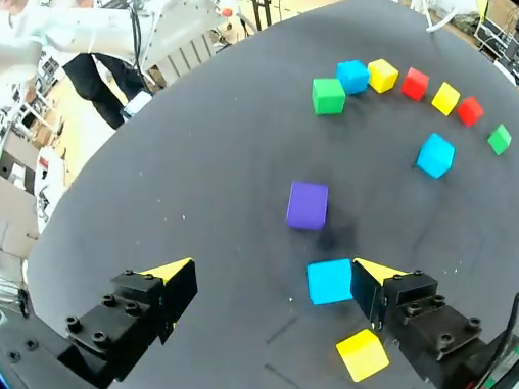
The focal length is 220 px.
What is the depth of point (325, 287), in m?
0.136
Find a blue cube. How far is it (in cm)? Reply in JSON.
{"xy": [434, 158], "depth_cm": 17.3}
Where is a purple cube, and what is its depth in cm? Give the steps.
Position in the image: (308, 201)
Opposite edges: (288, 203), (326, 209)
Span in pixels = √((326 - 288)² + (209 - 203)²) = 38 px
Physical span ≈ 2.9 cm
Distance = focal length · physical span / span in pixels = 220 · 2.9 / 38 = 16.8 cm
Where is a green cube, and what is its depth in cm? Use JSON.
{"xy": [328, 94], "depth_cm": 20.4}
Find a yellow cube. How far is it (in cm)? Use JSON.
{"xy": [362, 352], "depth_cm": 11.3}
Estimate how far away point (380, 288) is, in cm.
6.9
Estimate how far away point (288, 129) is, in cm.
22.5
